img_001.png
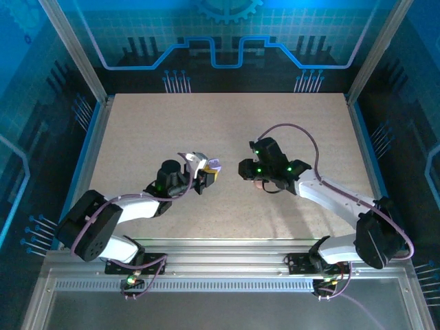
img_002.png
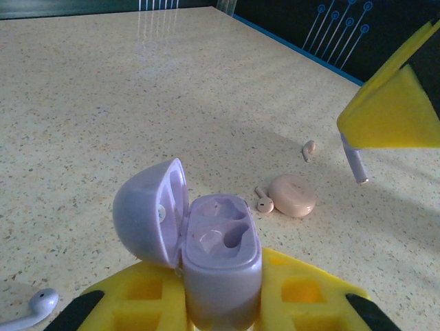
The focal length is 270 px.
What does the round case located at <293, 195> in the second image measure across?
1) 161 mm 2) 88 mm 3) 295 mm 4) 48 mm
4
